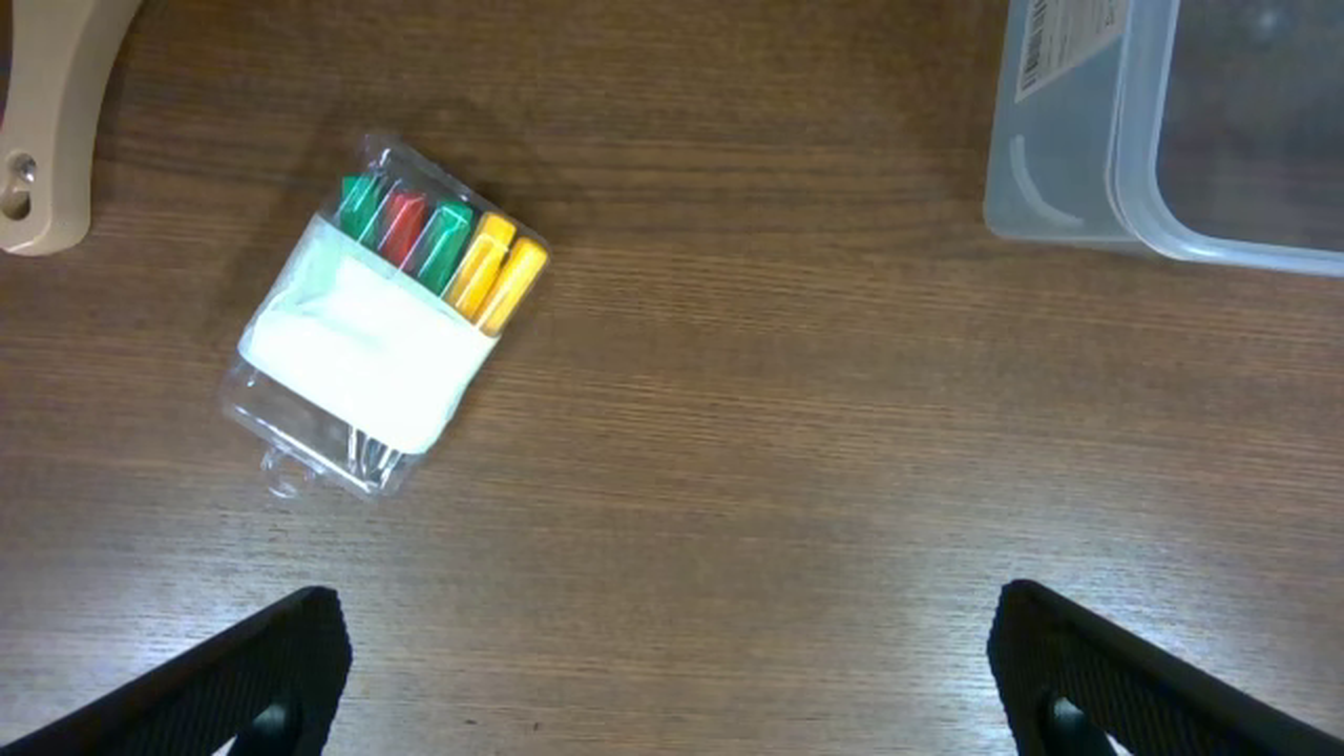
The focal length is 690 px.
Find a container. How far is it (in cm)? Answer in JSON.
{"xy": [412, 269], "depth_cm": 22.2}
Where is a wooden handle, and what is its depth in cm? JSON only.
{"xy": [68, 30], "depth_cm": 22.1}
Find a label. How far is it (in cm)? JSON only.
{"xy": [1057, 34], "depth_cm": 19.3}
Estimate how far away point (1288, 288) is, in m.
0.244
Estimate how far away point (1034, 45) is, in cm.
21.4
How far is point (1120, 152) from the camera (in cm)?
15.0
